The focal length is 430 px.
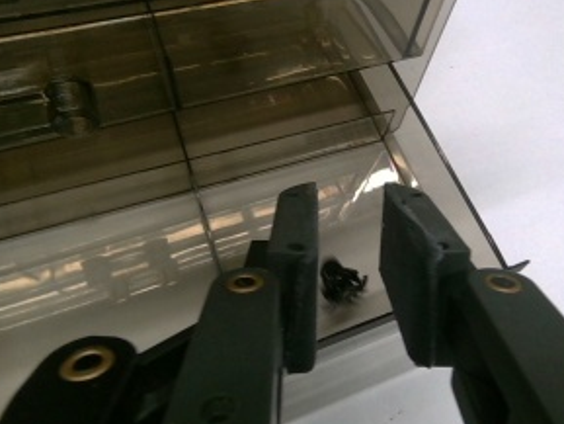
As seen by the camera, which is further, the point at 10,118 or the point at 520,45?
the point at 520,45

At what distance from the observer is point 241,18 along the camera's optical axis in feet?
0.331

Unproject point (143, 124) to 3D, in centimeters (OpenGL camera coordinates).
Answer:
(-5.1, 3.2, -16.2)

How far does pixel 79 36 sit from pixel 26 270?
79 millimetres

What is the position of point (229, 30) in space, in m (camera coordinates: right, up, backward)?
(-0.012, 0.043, -0.102)

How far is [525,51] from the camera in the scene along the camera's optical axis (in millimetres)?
195

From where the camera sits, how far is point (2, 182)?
148 mm

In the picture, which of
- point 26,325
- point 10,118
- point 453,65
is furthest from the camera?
point 453,65

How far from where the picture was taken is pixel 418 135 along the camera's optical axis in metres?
0.168

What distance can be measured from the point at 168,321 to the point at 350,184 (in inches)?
3.04

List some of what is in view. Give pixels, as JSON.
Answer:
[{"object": "smoky transparent plastic compartment box", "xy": [102, 129]}]

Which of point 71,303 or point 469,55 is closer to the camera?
point 71,303

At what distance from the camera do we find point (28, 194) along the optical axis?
147mm

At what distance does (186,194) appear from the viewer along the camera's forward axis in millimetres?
151

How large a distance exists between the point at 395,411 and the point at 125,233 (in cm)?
10.1

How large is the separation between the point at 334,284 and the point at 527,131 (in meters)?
0.111

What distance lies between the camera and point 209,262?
0.140 metres

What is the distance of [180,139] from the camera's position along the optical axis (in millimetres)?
161
